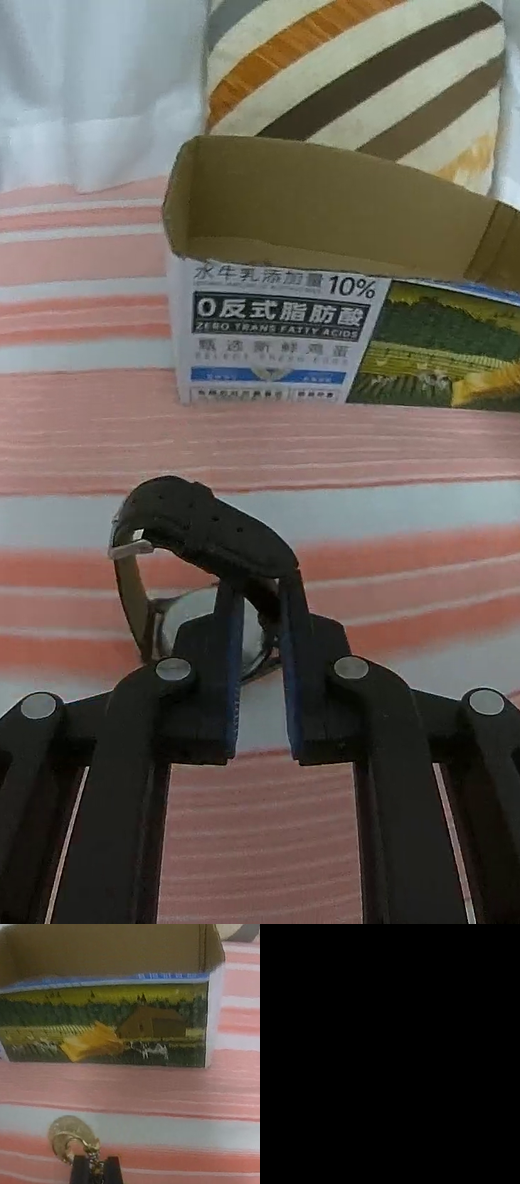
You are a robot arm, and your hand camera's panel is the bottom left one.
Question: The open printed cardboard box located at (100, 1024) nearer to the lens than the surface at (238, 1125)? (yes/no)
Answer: No.

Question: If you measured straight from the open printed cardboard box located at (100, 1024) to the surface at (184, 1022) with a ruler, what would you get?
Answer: 2.5 in.

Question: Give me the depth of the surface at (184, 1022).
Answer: 8.2 in.

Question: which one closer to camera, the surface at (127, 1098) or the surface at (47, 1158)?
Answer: The surface at (47, 1158).

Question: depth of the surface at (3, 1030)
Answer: 9.5 in.

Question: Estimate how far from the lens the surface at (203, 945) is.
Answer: 13.4 in.

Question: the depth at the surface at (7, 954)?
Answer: 15.2 in.

